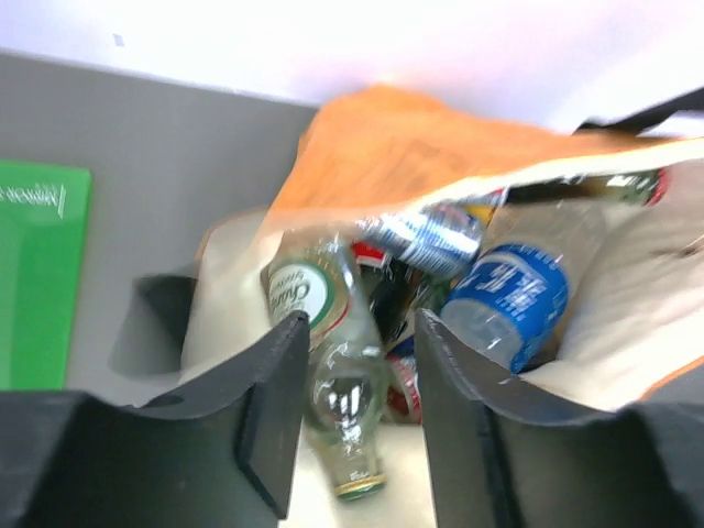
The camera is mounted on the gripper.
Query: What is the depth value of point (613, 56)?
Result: Its depth is about 35.0 cm.
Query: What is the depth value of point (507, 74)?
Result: Its depth is about 37.3 cm.
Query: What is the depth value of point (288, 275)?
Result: Its depth is about 25.5 cm.
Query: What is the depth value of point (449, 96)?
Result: Its depth is about 40.1 cm.
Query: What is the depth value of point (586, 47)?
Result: Its depth is about 34.0 cm.
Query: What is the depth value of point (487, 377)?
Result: Its depth is about 8.7 cm.
